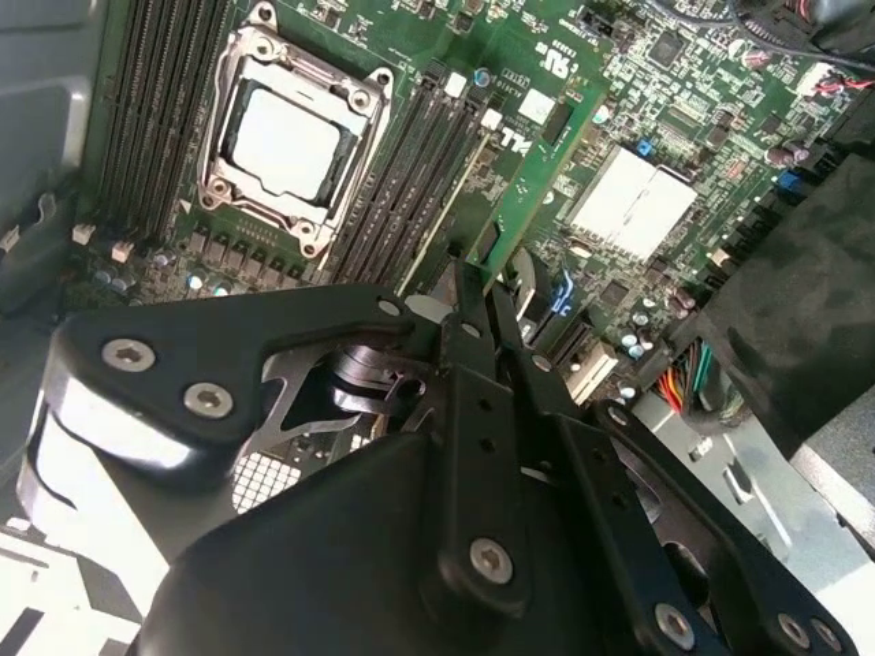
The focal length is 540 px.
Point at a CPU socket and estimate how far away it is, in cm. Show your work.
Position in the image: (295, 130)
Opposite edges: (215, 94), (367, 168)
Apparent span = sqrt((367 - 215)^2 + (168 - 94)^2) = 169 px
Physical span ≈ 7.6 cm
Distance = focal length * physical span / apparent span = 540 * 7.6 / 169 = 24.3 cm
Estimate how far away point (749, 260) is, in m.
0.25
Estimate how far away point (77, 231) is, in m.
0.27
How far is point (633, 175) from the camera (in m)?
0.25
